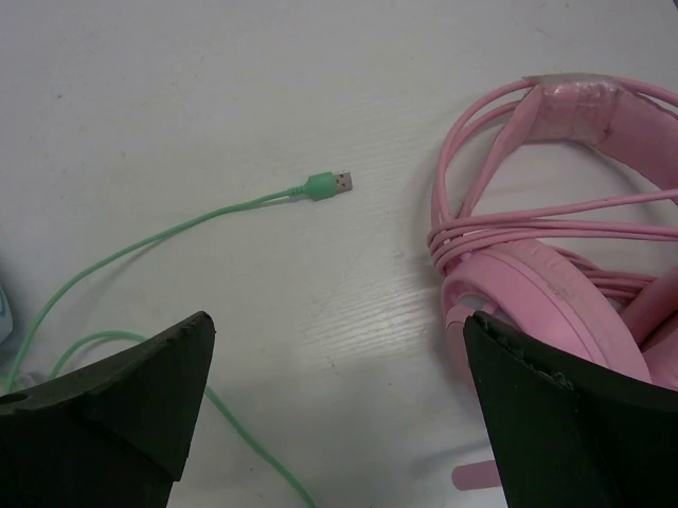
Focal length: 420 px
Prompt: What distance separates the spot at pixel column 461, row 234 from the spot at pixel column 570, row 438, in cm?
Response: 13.4

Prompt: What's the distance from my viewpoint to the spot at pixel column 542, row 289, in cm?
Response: 16.5

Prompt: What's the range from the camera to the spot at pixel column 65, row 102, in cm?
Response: 30.4

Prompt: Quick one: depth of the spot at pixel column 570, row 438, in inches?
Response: 3.2

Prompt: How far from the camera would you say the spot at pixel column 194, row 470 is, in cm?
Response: 23.7

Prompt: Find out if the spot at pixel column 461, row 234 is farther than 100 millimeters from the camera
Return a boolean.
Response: True

